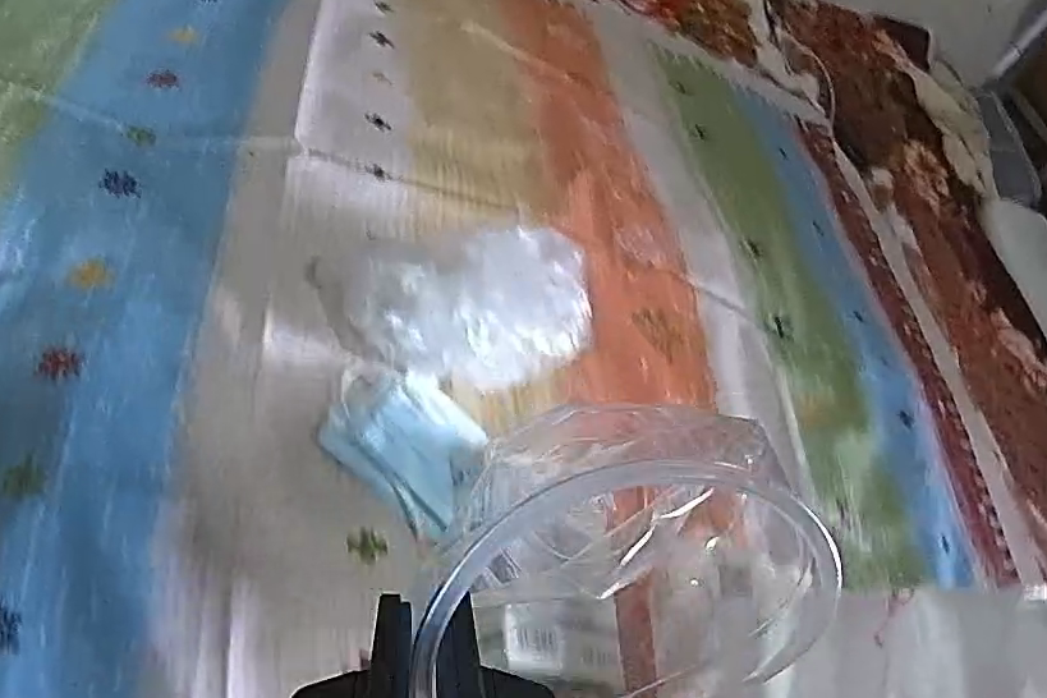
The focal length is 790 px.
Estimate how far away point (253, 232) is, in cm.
39.7
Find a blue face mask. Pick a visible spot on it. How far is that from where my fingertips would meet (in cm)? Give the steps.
Where the fingertips would meet: at (419, 637), depth: about 13.1 cm
Blue face mask: at (398, 450), depth: about 34.2 cm
Ahead = object depth - fingertip depth = 34.2 - 13.1 = 21.1 cm
Right of the fingertips: about -1.0 cm
Down from the fingertips: about -2.7 cm
Total distance = sqrt(ahead^2 + right^2 + down^2) = sqrt(21.1^2 + (-1.0)^2 + (-2.7)^2) = 21.3 cm
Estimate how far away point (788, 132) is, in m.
0.804
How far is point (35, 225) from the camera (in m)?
0.346
